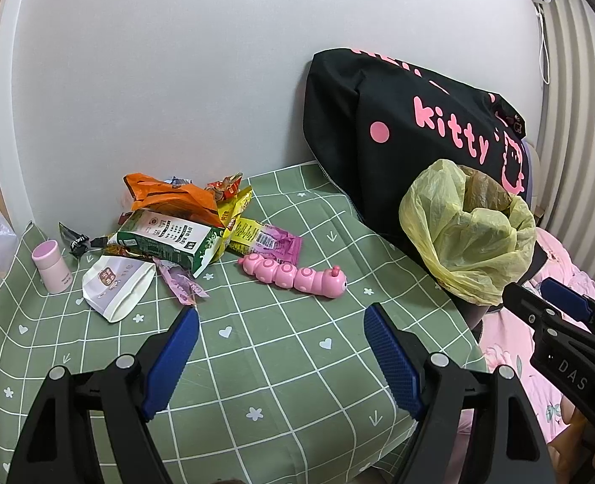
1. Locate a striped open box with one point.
No striped open box in view
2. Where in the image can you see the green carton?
(x=169, y=240)
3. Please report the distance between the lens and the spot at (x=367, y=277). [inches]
13.7 inches
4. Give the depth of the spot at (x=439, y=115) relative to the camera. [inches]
16.4 inches
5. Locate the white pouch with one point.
(x=116, y=284)
